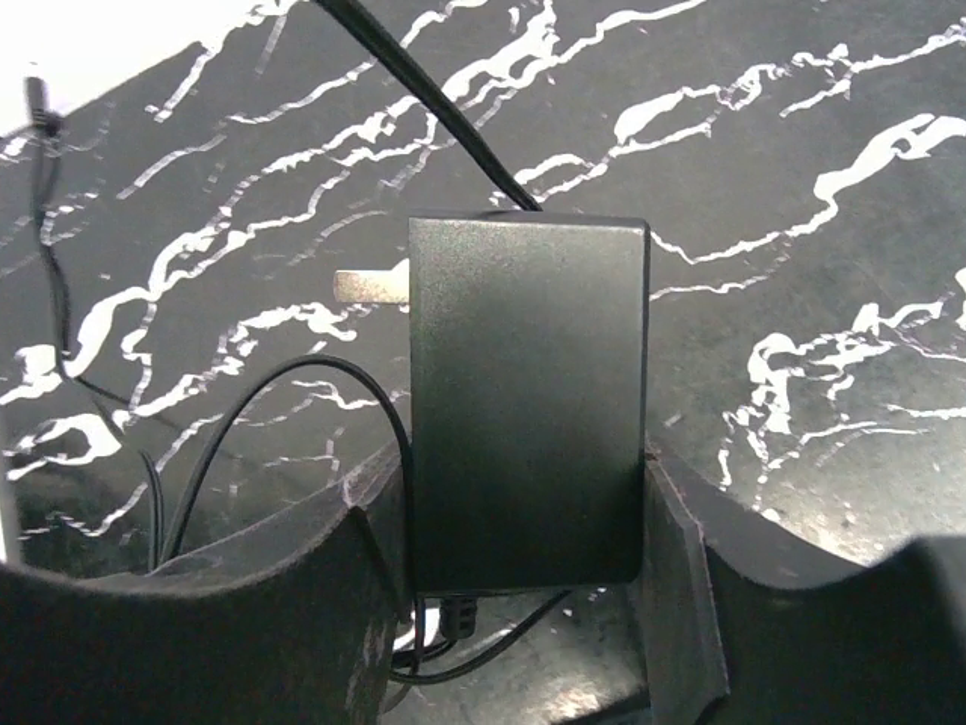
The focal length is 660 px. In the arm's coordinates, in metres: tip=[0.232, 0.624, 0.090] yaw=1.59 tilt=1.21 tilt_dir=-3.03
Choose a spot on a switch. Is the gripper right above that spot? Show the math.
Switch: pixel (527, 378)
Going straight down, the gripper lands at: (529, 446)
Gap right in the image ~ 0.008 m
Gap up in the image ~ 0.006 m
Image right, in the arm's axes = (cos(yaw), sin(yaw)) = (cos(1.59), sin(1.59)) = (-0.019, 1.000)
Image up, in the arm's axes = (-sin(yaw), cos(yaw)) = (-1.000, -0.019)
Move = gap right * image right + gap up * image up = 0.008 * (-0.019, 1.000) + 0.006 * (-1.000, -0.019) = (-0.006, 0.008) m
New position = tip + move = (0.232, 0.624) + (-0.006, 0.008) = (0.226, 0.632) m
Length of the move = sqrt((-0.006)**2 + 0.008**2) = 0.010 m
Lined up (within 0.02 m)? 0.010 < 0.02, so yes
